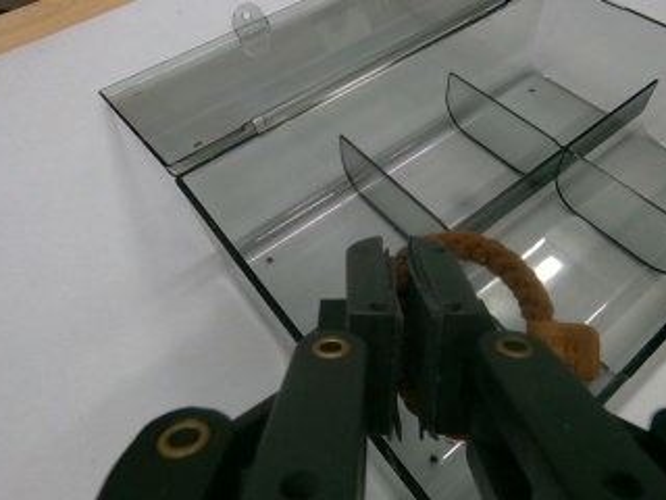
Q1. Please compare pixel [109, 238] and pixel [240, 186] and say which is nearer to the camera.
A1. pixel [240, 186]

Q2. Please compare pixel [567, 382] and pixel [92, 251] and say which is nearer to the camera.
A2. pixel [567, 382]

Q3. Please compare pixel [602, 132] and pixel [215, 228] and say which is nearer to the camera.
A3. pixel [215, 228]

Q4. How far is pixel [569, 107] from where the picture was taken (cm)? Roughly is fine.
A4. 21 cm

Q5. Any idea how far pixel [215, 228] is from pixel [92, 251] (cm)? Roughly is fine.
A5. 8 cm

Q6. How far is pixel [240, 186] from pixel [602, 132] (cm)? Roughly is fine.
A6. 14 cm

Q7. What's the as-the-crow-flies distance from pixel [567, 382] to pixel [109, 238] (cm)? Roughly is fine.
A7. 18 cm

